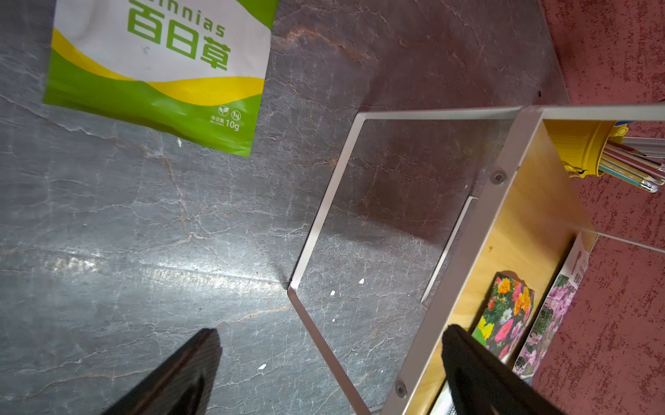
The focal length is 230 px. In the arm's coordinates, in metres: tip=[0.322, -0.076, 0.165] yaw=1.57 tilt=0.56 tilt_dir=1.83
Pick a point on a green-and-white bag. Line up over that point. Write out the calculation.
Green-and-white bag: at (162, 65)
Spot straight below the gripper: (245, 215)
Offset right in the image ≈ -0.042 m
Offset up in the image ≈ 0.111 m
Image right, in the arm's axes = (cos(yaw), sin(yaw)) = (cos(1.57), sin(1.57)) = (0.001, 1.000)
Image up, in the arm's axes = (-sin(yaw), cos(yaw)) = (-1.000, 0.001)
Move = offset right · image right + offset up · image up = -0.042 · (0.001, 1.000) + 0.111 · (-1.000, 0.001) = (-0.111, -0.042) m
Target = tip + move = (0.322, -0.076) + (-0.111, -0.042) = (0.211, -0.118) m
Length of the move = √((-0.111)² + (-0.042)²) = 0.119 m
Already lined up (within 0.02 m)? 0.119 ≥ 0.02, so no
